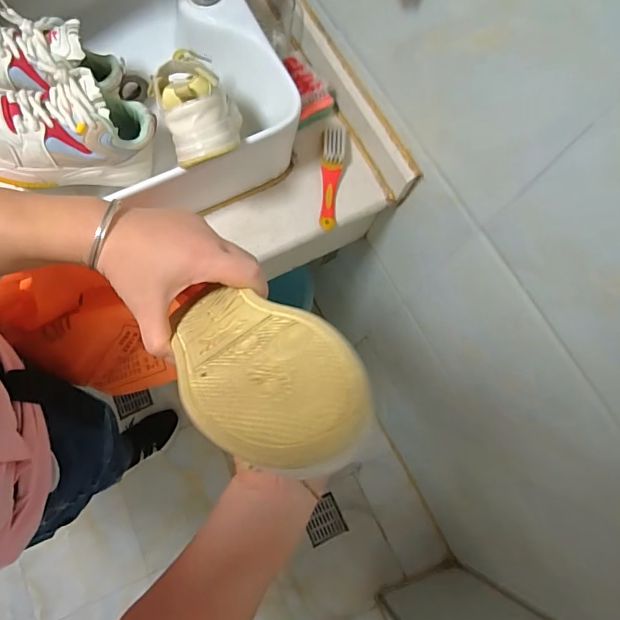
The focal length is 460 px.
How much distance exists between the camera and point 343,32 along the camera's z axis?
0.647 metres

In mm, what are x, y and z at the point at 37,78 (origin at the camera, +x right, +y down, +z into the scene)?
(-330, -281, 492)

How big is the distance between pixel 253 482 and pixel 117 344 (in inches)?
10.08

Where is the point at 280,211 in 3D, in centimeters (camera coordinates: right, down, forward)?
(-4.6, -14.4, 65.7)

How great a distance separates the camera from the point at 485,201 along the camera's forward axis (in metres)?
0.548

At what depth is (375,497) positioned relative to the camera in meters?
1.325

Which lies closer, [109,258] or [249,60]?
[109,258]

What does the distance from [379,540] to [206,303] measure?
3.461ft

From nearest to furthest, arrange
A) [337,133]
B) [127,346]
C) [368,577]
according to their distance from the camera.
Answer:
1. [127,346]
2. [337,133]
3. [368,577]

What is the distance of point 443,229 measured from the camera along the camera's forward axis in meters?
0.644

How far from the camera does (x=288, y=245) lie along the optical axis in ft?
2.144

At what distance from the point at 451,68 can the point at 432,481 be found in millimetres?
914

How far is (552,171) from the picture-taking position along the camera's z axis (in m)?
0.449

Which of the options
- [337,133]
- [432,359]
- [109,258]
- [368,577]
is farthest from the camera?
[368,577]

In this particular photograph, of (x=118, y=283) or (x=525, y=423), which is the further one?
(x=525, y=423)

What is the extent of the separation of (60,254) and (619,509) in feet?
2.256

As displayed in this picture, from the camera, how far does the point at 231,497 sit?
0.343 metres

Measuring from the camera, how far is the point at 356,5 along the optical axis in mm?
591

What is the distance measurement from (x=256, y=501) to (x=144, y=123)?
0.449 m

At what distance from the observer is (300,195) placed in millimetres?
662

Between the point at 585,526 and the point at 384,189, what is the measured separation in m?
0.532

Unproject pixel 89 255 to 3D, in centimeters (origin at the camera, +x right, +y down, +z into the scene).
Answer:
(-16.3, -4.0, 31.2)
